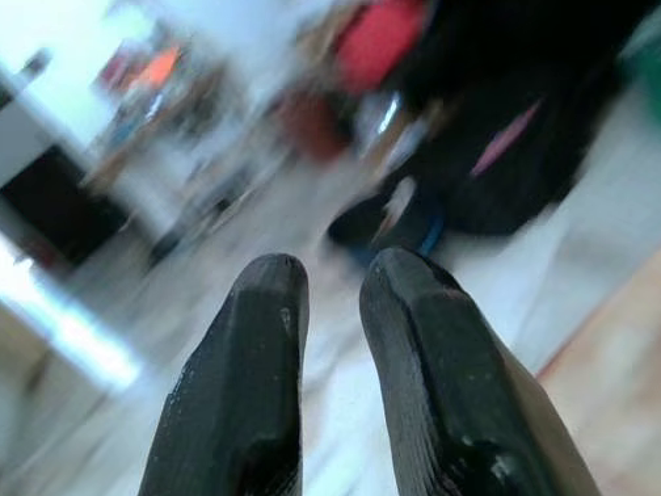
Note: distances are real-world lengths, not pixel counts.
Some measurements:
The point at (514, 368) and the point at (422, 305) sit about 1.4 cm from each other.
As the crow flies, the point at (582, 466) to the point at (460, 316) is 2.2 cm.
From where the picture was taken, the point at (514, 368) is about 6.7 cm away.
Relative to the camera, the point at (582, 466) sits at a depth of 6.5 cm.
